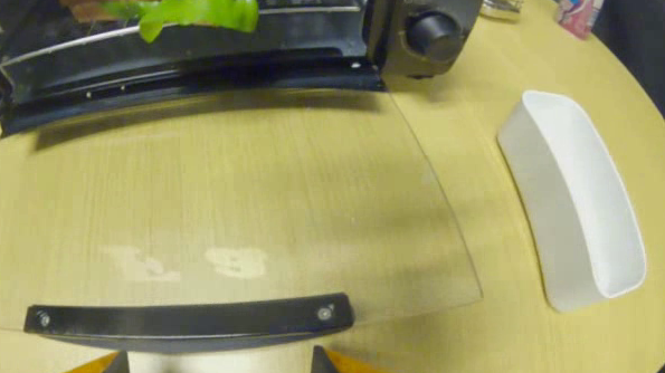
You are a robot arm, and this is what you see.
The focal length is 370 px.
Question: Is it the surface at <440, 279> or the door handle near <188, 318> that's farther from the camera?
Answer: The surface at <440, 279>

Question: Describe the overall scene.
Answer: A black appliance that looks like a toaster oven sits on a light wooden table with its glass door folded down toward the camera. A bright green object is at the opening, and an empty-looking curved container stands to the right. The orange-and-black tips of a gripper show at the bottom edge.

Question: Please report the distance between the lens and the surface at <9, 268>. [cm]
Answer: ~15.8 centimetres

Question: What distance is the surface at <491, 158> from the camera at? [cm]
Answer: ~24.8 centimetres

Question: Judging from the image, how far is the door handle near <188, 318> from the surface at <9, 268>? [cm]
Answer: ~13.4 centimetres

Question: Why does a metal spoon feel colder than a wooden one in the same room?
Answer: Metal conducts heat away from your hand faster than wood does, even though both are at the same temperature.

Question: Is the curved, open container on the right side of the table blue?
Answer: No, the curved container on the right is white.

